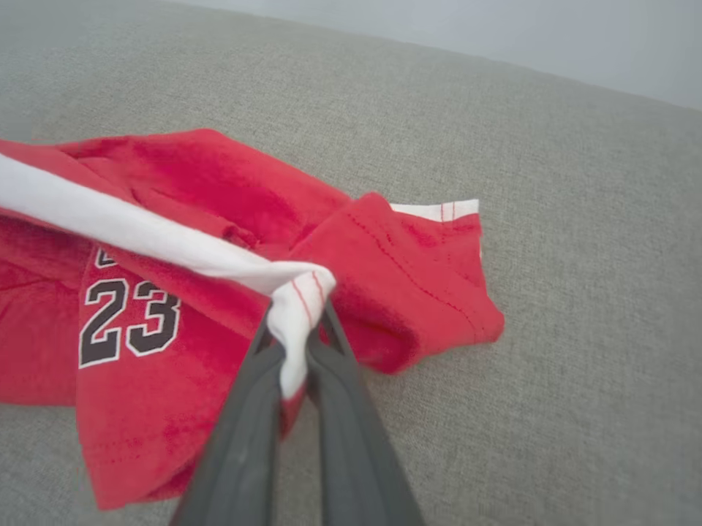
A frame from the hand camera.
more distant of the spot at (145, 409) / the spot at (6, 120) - The spot at (6, 120).
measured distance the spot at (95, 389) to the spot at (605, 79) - 53.9 centimeters.
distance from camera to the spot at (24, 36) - 26.1 centimeters.
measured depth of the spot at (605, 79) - 41.9 centimeters.
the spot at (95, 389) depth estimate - 10.2 centimeters.
